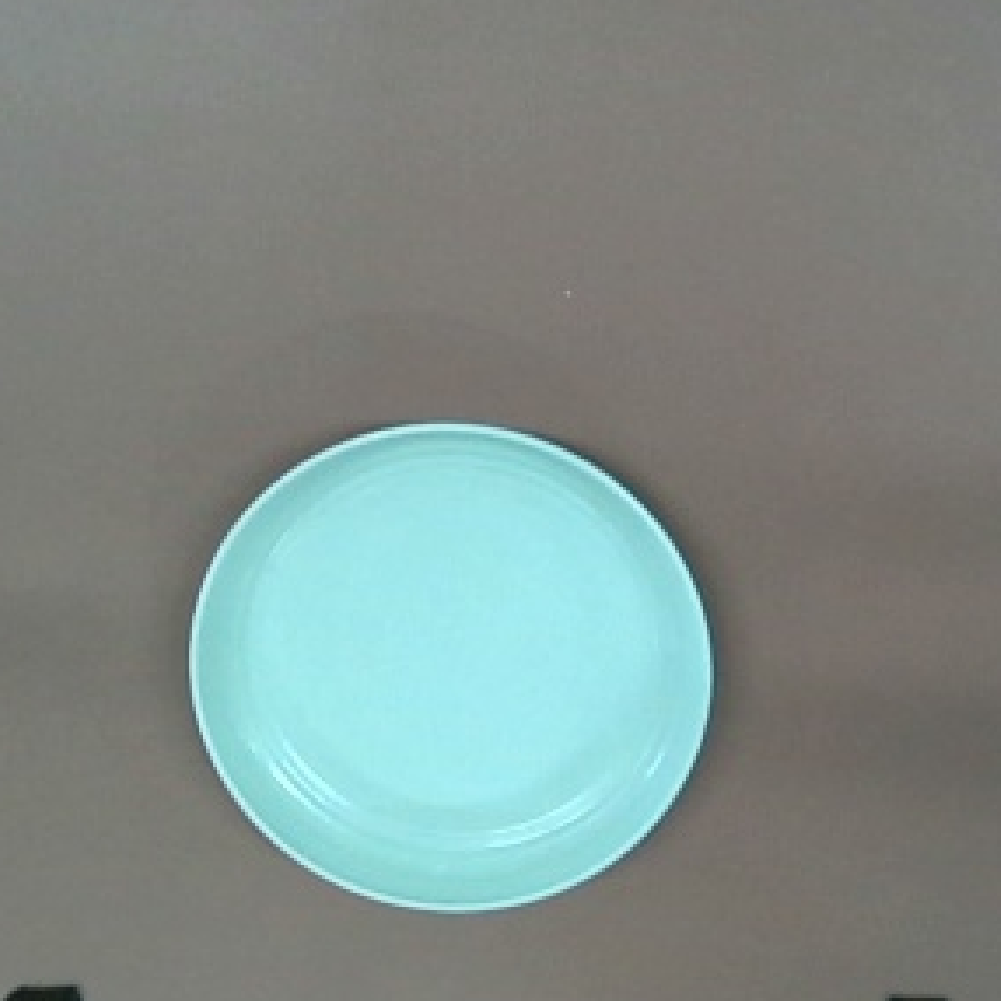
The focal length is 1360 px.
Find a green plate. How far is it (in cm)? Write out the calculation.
Position in the image: (453, 666)
Edge pixels: (190, 668), (712, 668)
Apparent size = 712 − 190 = 522 px
True size ≈ 19.9 cm
Distance = focal length × true size ÷ apparent size = 1360 × 19.9 ÷ 522 = 51.8 cm
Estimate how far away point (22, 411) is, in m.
0.515
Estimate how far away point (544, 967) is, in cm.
57.7
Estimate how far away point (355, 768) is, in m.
0.549
